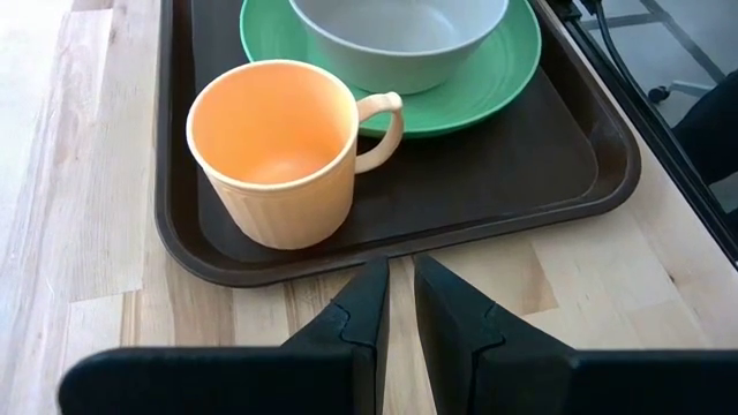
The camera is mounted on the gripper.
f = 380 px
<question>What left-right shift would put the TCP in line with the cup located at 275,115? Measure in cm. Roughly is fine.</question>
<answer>left: 7 centimeters</answer>
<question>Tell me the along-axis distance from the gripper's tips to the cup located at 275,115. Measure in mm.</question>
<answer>140 millimeters</answer>
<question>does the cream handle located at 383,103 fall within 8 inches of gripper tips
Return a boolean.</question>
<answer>true</answer>
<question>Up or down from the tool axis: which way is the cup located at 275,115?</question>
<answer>up</answer>
